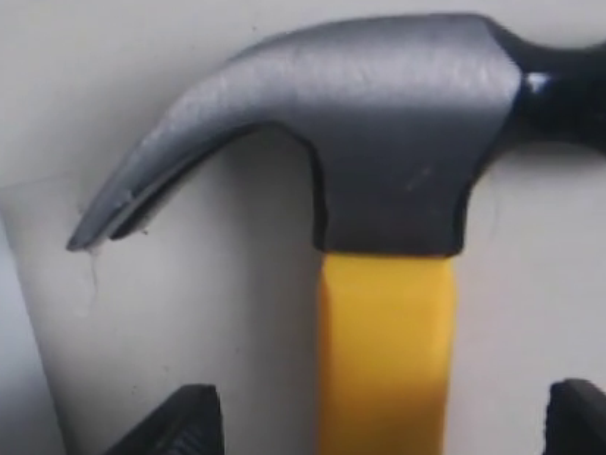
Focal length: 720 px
In this picture, how far from the camera is the hammer at (401,104)? Round it.

12 centimeters

On the wrist camera, does the arm need to shift up or down to be pointed dead at the hammer at (401,104)?

Up

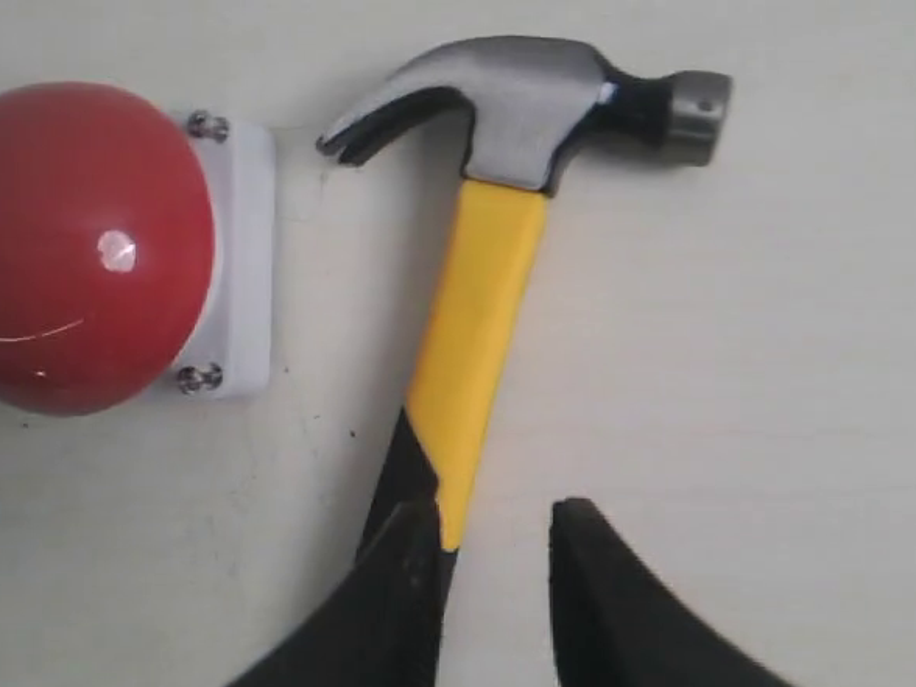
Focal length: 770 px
In this picture, how far from the camera is the hammer at (538,94)? Round it.

20 centimeters

On the wrist camera, does the arm need to shift up or down to be pointed dead at the hammer at (538,94)?

Up

